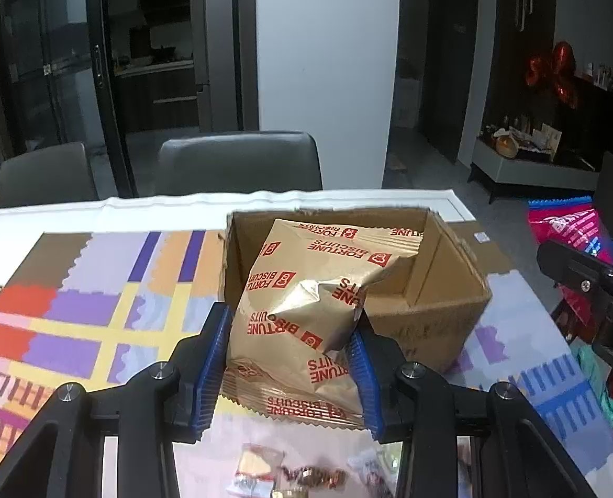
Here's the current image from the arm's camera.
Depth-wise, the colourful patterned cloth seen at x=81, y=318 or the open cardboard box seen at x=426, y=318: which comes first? Closer: the open cardboard box
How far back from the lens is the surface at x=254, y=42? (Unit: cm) The depth is 108.0 cm.
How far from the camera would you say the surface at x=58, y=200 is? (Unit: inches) 26.9 in, roughly.
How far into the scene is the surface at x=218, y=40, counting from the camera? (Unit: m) 1.180 m.
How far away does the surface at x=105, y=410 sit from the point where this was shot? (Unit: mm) Roughly 62 mm.
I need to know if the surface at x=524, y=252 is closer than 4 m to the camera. Yes
